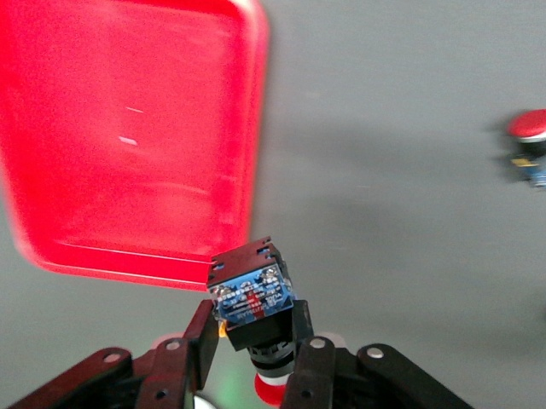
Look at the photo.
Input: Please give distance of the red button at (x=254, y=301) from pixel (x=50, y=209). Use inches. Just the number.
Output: 14.6
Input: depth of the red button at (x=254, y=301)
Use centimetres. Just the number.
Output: 14.9
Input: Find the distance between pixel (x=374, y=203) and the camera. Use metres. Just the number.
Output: 0.386
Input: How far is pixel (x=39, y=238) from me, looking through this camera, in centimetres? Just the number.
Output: 40.4
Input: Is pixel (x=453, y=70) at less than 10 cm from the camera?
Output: no
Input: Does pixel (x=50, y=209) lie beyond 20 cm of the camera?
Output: yes
